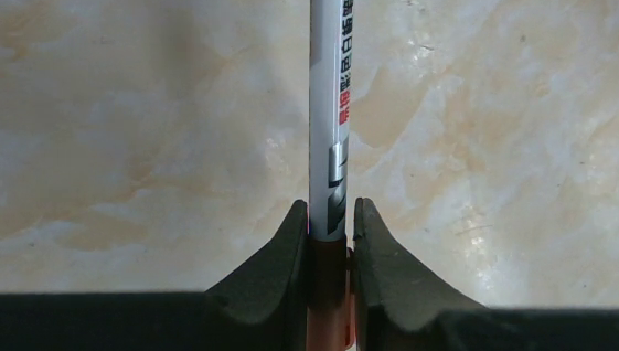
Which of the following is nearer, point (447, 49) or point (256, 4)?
point (256, 4)

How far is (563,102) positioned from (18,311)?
0.747ft

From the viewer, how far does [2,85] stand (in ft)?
0.48

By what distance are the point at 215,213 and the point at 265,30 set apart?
0.235ft

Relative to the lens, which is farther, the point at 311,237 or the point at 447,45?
the point at 447,45

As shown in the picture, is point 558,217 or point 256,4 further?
point 558,217

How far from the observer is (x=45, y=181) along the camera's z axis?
0.16 m

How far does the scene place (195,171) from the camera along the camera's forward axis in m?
0.18

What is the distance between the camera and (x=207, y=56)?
0.16 metres

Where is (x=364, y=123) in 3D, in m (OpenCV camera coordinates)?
(0.022, -0.021, 0.187)

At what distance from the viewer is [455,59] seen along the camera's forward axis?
0.19m

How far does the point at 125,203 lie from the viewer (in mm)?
174

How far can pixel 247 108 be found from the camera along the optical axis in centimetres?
17.2

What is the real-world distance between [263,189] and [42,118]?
3.08 inches

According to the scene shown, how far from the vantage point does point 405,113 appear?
0.19 meters

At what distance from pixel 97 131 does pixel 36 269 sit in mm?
57

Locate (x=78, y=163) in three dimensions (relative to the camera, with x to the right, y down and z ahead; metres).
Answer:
(-0.077, -0.004, 0.164)

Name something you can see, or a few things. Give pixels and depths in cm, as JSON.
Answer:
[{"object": "marbled table", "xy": [79, 50], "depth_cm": 14.9}, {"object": "white pen", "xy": [329, 50], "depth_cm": 10.8}]
